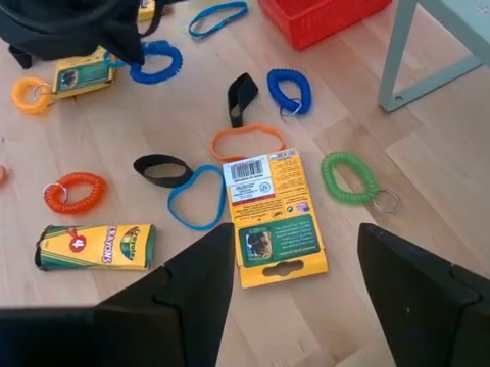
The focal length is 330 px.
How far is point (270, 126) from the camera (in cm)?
32.6
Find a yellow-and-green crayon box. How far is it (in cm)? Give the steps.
Pixel: (100, 246)
Edges: (37, 247), (152, 247)
Span in the image = 152 - 37 = 115 px
Real span ≈ 10.4 cm
Distance = focal length × real span / span in the image = 330 × 10.4 / 115 = 29.8 cm
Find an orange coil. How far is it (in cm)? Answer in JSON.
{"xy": [78, 178], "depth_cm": 32.5}
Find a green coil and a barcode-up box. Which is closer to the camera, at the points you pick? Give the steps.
Green coil: at (345, 158), depth ≈ 30.1 cm
Barcode-up box: at (279, 244), depth ≈ 26.9 cm
Compare the depths: 26.9 < 30.1
Closer: barcode-up box
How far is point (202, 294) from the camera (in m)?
0.067
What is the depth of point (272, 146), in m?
0.319
